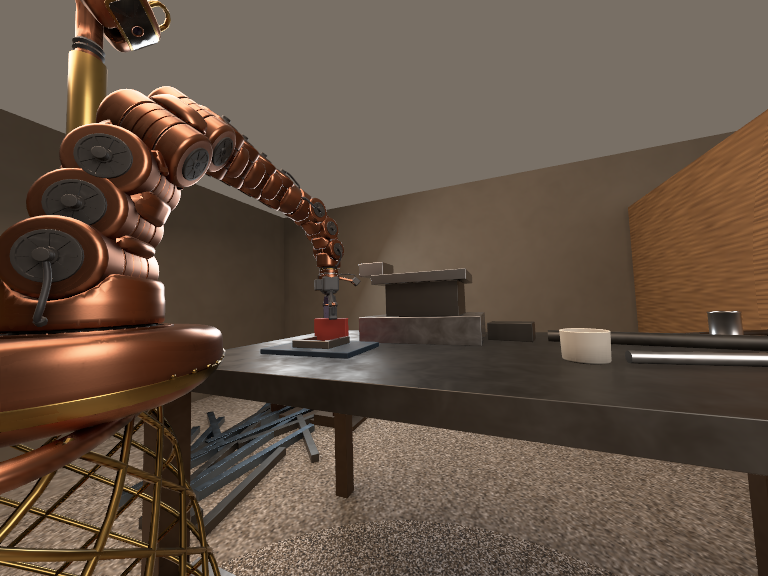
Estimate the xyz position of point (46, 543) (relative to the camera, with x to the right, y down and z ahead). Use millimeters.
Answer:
(-1459, 1104, 1166)

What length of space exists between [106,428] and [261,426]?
2.11m

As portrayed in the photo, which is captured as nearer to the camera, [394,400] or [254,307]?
[394,400]

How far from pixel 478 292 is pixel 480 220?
2.761 ft

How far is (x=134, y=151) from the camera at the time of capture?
358mm

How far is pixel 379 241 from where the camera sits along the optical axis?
3.64 meters

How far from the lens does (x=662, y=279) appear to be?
215.1cm

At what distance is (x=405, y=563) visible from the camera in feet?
3.36

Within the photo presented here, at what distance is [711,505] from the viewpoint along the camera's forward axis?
1.26 m

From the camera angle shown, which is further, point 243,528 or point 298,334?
point 298,334

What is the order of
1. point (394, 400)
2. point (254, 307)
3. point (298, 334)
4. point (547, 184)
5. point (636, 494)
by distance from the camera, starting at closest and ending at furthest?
point (394, 400) → point (636, 494) → point (547, 184) → point (254, 307) → point (298, 334)

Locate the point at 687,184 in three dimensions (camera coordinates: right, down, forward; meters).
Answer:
(2.049, -0.699, 1.822)

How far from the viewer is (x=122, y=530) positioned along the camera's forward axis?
122.3 cm

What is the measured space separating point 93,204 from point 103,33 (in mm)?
510

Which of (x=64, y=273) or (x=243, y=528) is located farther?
(x=243, y=528)

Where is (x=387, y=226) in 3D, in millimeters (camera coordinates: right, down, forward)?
(47, -821, 3601)

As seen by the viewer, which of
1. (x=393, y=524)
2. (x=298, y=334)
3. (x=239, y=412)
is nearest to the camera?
(x=393, y=524)

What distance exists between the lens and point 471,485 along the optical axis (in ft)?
4.75

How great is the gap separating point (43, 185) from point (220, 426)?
98.89 inches

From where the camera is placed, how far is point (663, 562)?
39.28 inches

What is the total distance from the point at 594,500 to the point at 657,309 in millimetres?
1774

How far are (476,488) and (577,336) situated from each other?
1289mm

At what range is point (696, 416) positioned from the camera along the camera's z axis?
312 mm
